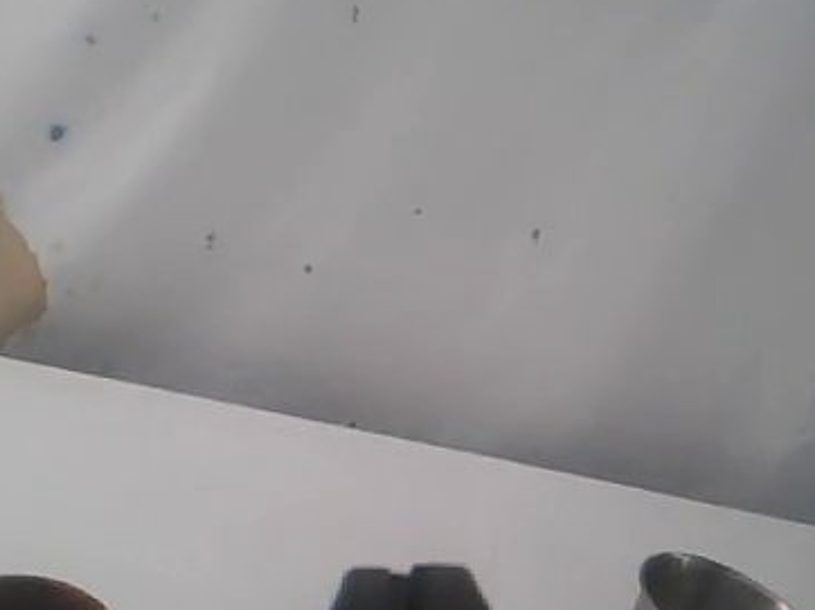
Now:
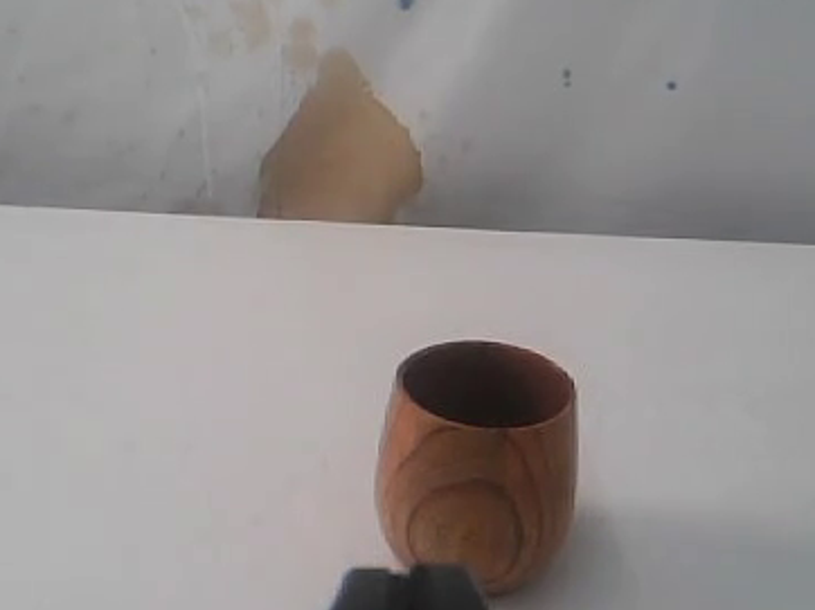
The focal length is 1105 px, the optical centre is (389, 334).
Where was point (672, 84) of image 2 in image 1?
[308, 267]
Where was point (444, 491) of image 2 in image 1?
out of view
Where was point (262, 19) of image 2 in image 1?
out of view
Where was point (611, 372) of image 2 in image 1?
[188, 569]
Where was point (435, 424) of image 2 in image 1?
out of view
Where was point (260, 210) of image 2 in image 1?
out of view
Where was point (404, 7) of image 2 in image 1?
[53, 138]
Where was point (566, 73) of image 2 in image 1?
[208, 236]
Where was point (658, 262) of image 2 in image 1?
[263, 437]
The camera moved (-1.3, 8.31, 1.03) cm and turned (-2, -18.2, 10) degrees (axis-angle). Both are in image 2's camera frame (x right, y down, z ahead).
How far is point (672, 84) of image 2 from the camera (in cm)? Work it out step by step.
Same point in image 1: (308, 267)
Lens distortion: small
Without the rotation = (308, 267) rotated by (2, 18.2, -10) degrees = (649, 210)
Shift in y = 210 − 84 = 126 px
Pixels from centre = 210 − 334 = -124 px
Depth = (focal length × move down − pixels from centre × move ahead) / shift = (1105 × 8.31 − (-124) × 1.03) / 126 = (9182.55 − (-127.72)) / 126 = 9310.27 / 126 = 73.9 cm
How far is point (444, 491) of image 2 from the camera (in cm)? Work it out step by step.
Same point in image 1: out of view, so can't triangulate
Estimated depth ≈ 38.3 cm
